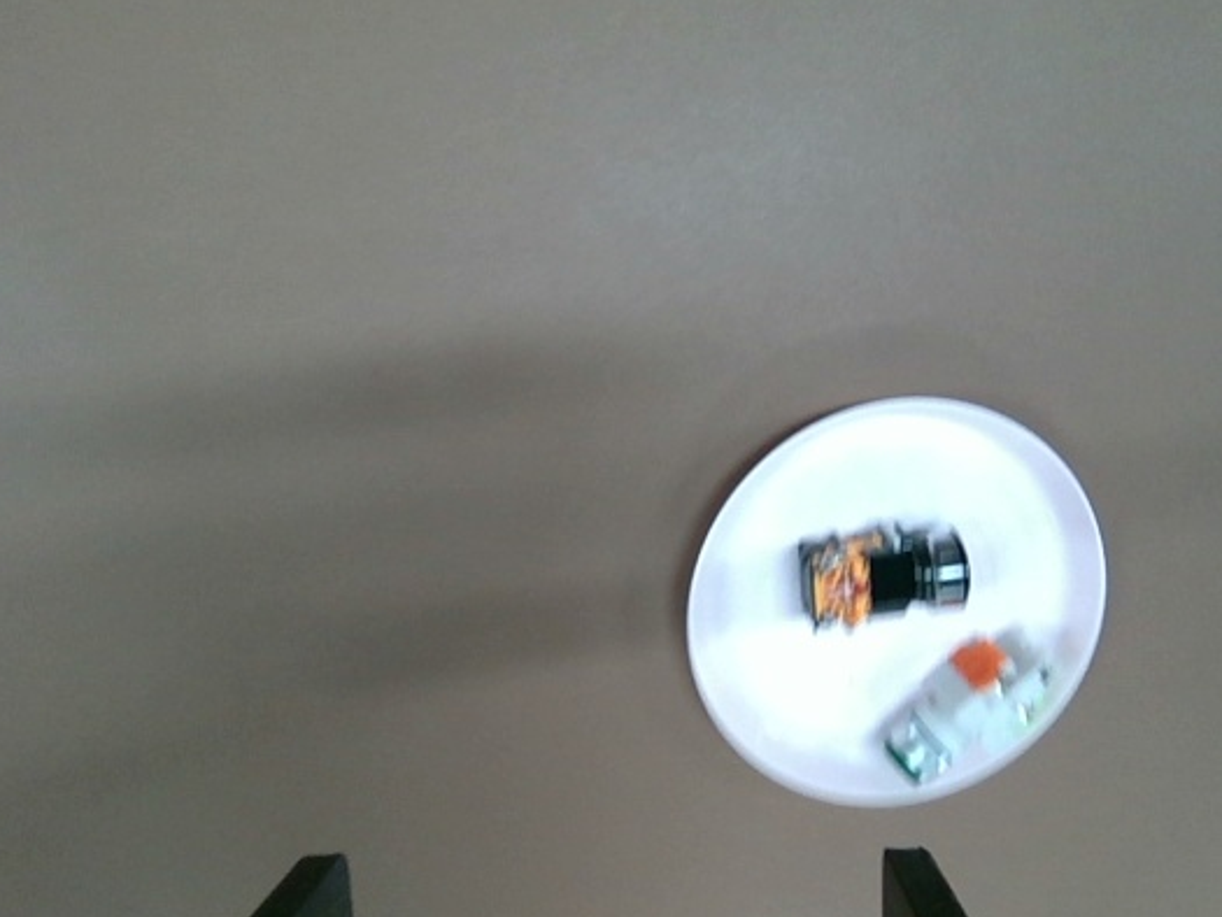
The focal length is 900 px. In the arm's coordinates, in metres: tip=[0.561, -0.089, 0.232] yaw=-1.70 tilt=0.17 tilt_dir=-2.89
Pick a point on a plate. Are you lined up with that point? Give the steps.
Plate: pixel (806, 699)
Going straight down, the gripper lands at: (609, 532)
Error right in the picture ≈ 0.087 m
Error up in the picture ≈ -0.081 m
Picture right, in the arm's axes = (cos(yaw), sin(yaw)) = (cos(-1.70), sin(-1.70)) = (-0.129, -0.992)
Picture up, in the arm's axes = (-sin(yaw), cos(yaw)) = (0.992, -0.129)
Move = error right × picture right + error up × picture up = 0.087 × (-0.129, -0.992) + (-0.081) × (0.992, -0.129) = (-0.092, -0.076) m
Target = tip + move = (0.561, -0.089) + (-0.092, -0.076) = (0.469, -0.165) m
Length of the move = √((-0.092)² + (-0.076)²) = 0.119 m
Lined up (within 0.02 m)? 0.119 ≥ 0.02, so no
